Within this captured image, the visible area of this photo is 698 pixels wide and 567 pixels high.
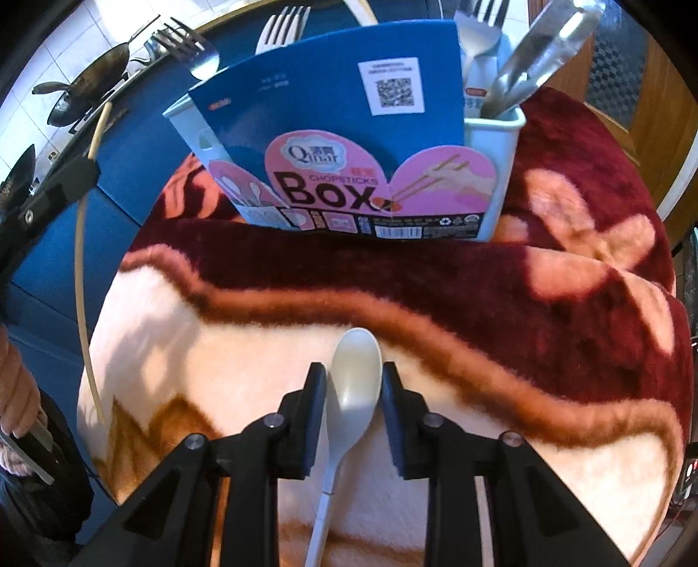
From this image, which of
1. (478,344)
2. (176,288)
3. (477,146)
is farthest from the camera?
(176,288)

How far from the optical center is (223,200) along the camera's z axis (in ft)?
0.78

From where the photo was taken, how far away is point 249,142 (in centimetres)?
10.8

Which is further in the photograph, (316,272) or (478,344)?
(316,272)

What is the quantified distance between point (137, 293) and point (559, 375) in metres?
0.34

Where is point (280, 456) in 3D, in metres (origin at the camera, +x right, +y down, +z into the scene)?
(-0.020, 0.046, 0.068)

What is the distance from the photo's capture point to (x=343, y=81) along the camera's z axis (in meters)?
0.07

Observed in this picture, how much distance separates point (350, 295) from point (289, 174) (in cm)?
7.3

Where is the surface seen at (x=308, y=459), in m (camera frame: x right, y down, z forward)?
(-0.012, 0.047, 0.070)

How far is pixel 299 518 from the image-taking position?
10.4 centimetres

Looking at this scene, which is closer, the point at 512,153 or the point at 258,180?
the point at 512,153

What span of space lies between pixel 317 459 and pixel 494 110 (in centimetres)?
20.0

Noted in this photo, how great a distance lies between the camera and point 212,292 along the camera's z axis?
0.573 ft

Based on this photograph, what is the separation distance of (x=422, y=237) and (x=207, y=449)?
0.478 ft

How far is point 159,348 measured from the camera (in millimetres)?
171

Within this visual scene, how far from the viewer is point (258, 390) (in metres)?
0.14

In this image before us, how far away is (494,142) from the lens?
0.09 metres

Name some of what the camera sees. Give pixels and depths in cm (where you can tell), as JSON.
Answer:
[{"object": "light blue plastic utensil box", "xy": [502, 172], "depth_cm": 10.1}, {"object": "thin wooden chopstick", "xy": [81, 284]}, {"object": "pale grey plastic spoon", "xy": [354, 383], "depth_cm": 11.7}]
